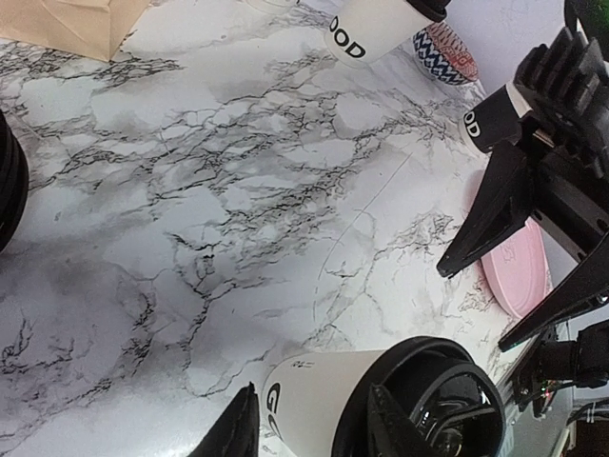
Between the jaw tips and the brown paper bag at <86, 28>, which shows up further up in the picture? The brown paper bag at <86, 28> is further up in the picture.
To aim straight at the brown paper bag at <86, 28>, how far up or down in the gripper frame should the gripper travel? Jog 151 millimeters up.
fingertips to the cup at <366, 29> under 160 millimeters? no
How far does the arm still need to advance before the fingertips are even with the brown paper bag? Approximately 128 millimeters.
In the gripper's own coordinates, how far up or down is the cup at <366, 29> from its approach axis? It's 157 millimeters up in the gripper's frame.
